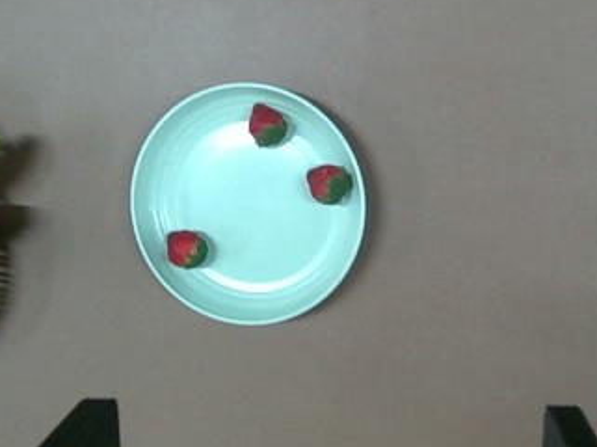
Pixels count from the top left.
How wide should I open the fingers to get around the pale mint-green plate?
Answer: about 198 mm
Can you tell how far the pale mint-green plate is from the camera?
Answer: about 609 mm
